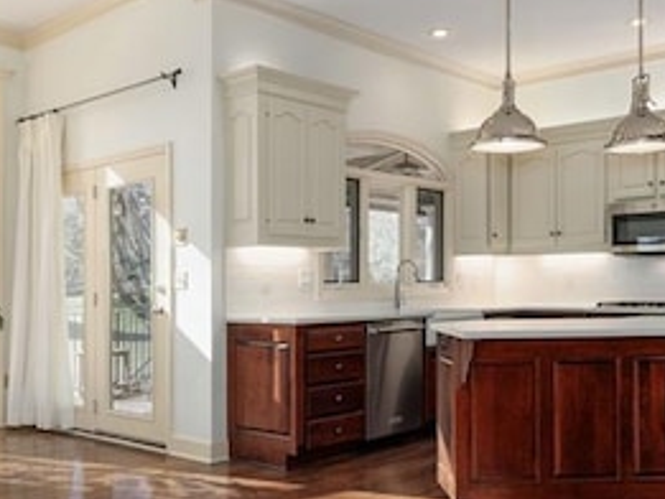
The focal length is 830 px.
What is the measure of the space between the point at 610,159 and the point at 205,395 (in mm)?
3871

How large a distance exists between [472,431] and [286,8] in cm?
329

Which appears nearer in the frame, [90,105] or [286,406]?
[286,406]

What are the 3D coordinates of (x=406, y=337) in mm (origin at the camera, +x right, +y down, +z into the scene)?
(531, 635, 5876)

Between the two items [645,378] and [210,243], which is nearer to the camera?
[645,378]

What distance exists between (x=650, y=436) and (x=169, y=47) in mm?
3861

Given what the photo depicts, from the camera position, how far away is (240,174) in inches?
211

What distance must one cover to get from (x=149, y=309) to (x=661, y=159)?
13.5 feet

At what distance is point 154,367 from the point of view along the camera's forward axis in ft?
18.5

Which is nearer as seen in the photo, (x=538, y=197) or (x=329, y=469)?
(x=329, y=469)

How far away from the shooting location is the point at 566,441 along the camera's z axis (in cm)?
385

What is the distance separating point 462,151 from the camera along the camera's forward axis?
721 centimetres

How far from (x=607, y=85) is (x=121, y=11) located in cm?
407

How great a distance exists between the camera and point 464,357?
154 inches

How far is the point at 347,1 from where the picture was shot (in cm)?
572

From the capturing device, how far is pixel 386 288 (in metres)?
6.57

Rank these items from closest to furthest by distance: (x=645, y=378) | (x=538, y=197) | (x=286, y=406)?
(x=645, y=378)
(x=286, y=406)
(x=538, y=197)

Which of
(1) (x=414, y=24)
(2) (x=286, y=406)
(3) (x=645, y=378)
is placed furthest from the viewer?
(1) (x=414, y=24)

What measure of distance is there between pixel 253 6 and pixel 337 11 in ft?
2.10

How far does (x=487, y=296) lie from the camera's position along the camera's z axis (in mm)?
7698

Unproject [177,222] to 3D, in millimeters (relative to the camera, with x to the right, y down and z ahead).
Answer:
(-1022, -169, 5479)

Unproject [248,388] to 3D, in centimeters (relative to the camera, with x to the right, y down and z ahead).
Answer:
(-53, 89, 523)

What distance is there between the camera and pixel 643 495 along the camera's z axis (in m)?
3.83
